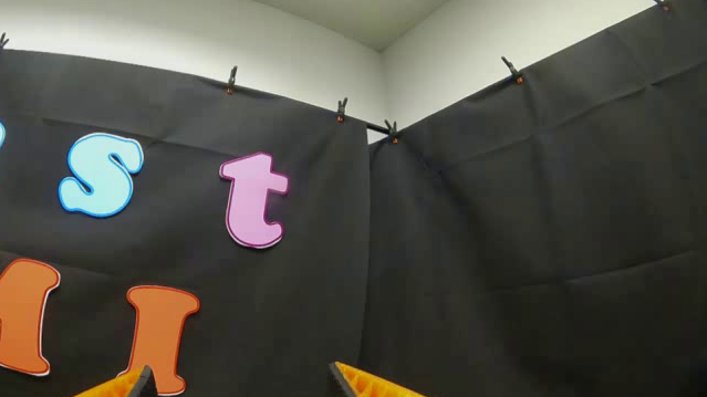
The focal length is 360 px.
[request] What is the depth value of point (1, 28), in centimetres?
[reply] 96.7
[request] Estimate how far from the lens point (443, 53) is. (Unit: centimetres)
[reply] 211.7
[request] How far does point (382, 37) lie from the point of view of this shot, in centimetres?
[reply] 256.5
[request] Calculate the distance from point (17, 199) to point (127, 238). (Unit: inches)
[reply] 11.1
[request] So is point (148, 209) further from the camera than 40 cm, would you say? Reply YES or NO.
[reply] YES
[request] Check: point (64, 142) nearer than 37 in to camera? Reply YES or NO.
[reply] YES
